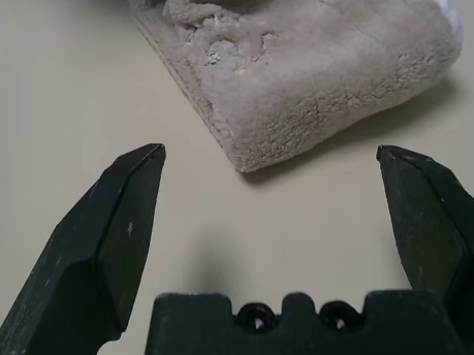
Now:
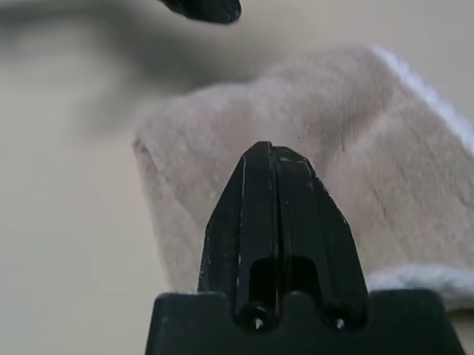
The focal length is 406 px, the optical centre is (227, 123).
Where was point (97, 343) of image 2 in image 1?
[104, 99]
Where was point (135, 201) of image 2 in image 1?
[117, 31]
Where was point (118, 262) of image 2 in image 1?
[110, 61]
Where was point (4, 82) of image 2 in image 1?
out of view
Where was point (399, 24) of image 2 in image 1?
out of view
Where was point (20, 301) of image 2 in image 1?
[41, 87]
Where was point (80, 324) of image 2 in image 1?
[89, 92]
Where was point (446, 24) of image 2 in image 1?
out of view
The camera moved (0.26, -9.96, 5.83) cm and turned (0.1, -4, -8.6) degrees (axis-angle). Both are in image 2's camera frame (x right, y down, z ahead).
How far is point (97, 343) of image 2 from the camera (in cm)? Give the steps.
Match in image 1: (104, 99)
Lens distortion: small
With the camera's turn undone = (104, 99) rotated by (-0.1, 4, 8.6) degrees = (139, 84)
Shift in y = 84 - 343 = -259 px
Pixels from centre = 84 - 123 = -39 px
Depth = (focal length × move down - pixels from centre × move ahead) / shift = (406 × (-9.96) - (-39) × 5.83) / (-259) = (-4043.76 - (-227.37)) / (-259) = -3816.39 / (-259) = 14.7 cm
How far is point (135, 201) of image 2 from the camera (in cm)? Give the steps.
Match in image 1: (117, 31)
Lens distortion: small
With the camera's turn undone = (117, 31) rotated by (-0.1, 4, 8.6) degrees = (161, 20)
Shift in y = 20 - 201 = -181 px
Pixels from centre = 20 - 123 = -103 px
Depth = (focal length × move down - pixels from centre × move ahead) / shift = (406 × (-9.96) - (-103) × 5.83) / (-181) = (-4043.76 - (-600.49)) / (-181) = -3443.27 / (-181) = 19.0 cm
